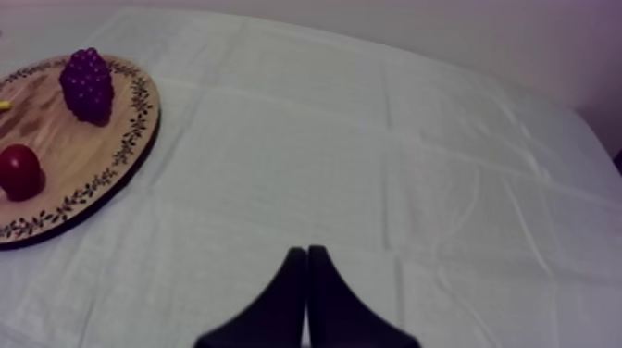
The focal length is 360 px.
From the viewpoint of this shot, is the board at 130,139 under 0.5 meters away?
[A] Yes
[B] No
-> A
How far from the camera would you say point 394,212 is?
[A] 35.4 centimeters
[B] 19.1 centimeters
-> A
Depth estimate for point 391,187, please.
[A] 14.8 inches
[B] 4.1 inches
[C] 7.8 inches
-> A
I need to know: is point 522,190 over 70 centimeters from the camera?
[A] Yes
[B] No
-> B
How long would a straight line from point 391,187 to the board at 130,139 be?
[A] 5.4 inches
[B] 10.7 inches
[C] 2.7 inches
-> B
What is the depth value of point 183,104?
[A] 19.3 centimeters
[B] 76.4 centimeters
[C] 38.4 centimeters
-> C
